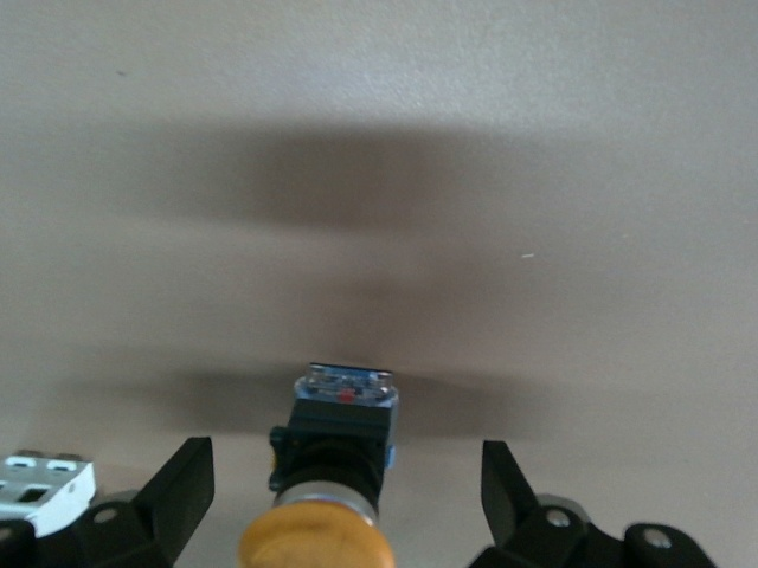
If the yellow button at 331,473 and the white breaker at 40,478 were packed in a box in reverse order from how the photo shows them, which side would the white breaker at 40,478 be on, left or right?

Right

If an ultrasonic sensor beside the lens pinged both, which echo would return first: the yellow button at 331,473 or the white breaker at 40,478?

The yellow button

On a centred gripper, which side is a bumper pad against the white breaker at 40,478 least needed, right or left?

Right

